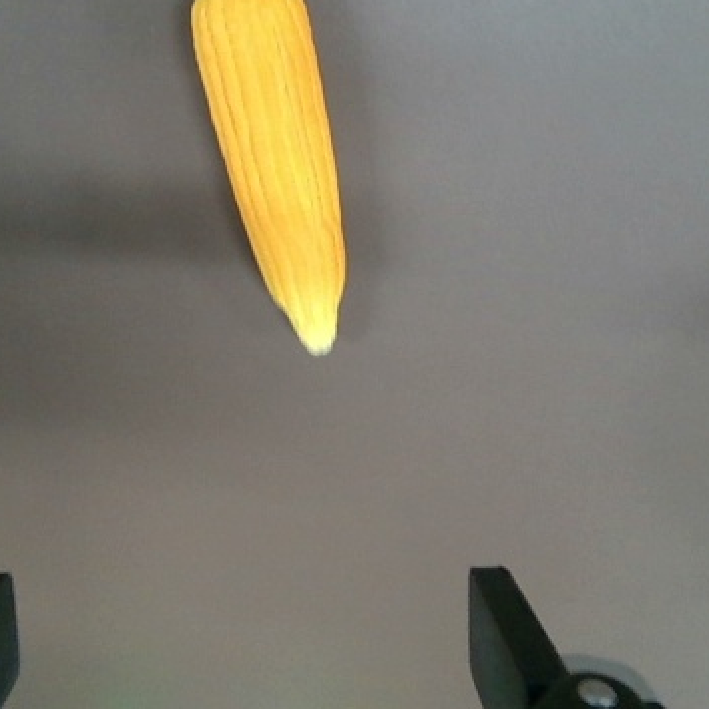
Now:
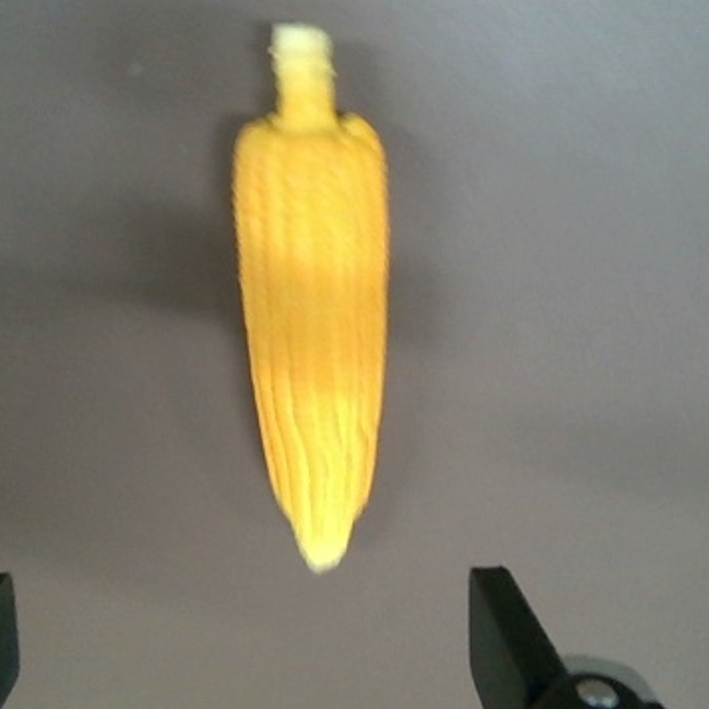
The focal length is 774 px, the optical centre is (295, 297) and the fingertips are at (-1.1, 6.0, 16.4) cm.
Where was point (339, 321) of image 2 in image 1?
[290, 134]
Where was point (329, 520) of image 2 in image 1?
[315, 306]
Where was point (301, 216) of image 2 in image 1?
[245, 53]
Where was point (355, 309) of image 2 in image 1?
[301, 123]
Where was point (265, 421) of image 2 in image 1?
[250, 228]
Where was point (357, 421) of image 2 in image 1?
[320, 216]
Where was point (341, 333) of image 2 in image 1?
[293, 144]
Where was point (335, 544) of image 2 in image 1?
[326, 329]
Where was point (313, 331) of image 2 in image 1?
[272, 145]
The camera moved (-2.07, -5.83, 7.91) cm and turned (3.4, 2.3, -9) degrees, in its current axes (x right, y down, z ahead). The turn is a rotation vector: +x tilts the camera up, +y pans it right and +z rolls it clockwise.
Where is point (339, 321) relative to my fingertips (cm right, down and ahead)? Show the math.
Match in image 1: (290, 134)
Lens distortion: small
With the camera's turn undone = (290, 134) rotated by (-3.4, -2.3, 9) degrees = (281, 180)
Parallax in y = 180 - 321 = -141 px
Pixels from centre = 180 - 297 = -117 px
Depth = (focal length * move down - pixels from centre * move ahead) / parallax = (774 * (-5.83) - (-117) * 7.91) / (-141) = (-4512.42 - (-925.47)) / (-141) = -3586.95 / (-141) = 25.4 cm
Right of the camera = (x - centre x) * depth / focal length = (339 - 295) * 25.4 / 774 = 1.4 cm
Down from the camera = (y - centre y) * depth / focal length = (321 - 297) * 25.4 / 774 = 0.8 cm
From the fingertips = (right, down, depth) - fingertips = (1.4, 0.8, 25.4) - (-1.1, 6.0, 16.4) = (2.5, -5.2, 9.0) cm
Between the fingers? no
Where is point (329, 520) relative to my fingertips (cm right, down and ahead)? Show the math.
Match in image 1: (315, 306)
Lens distortion: small
With the camera's turn undone = (315, 306) rotated by (-3.4, -2.3, 9) degrees = (279, 352)
Parallax in y = 352 - 520 = -168 px
Pixels from centre = 352 - 297 = 55 px
Depth = (focal length * move down - pixels from centre * move ahead) / parallax = (774 * (-5.83) - 55 * 7.91) / (-168) = (-4512.42 - 435.05) / (-168) = -4947.47 / (-168) = 29.4 cm
Right of the camera = (x - centre x) * depth / focal length = (329 - 295) * 29.4 / 774 = 1.3 cm
Down from the camera = (y - centre y) * depth / focal length = (520 - 297) * 29.4 / 774 = 8.5 cm
From the fingertips = (right, down, depth) - fingertips = (1.3, 8.5, 29.4) - (-1.1, 6.0, 16.4) = (2.4, 2.5, 13.0) cm
Between the fingers? no
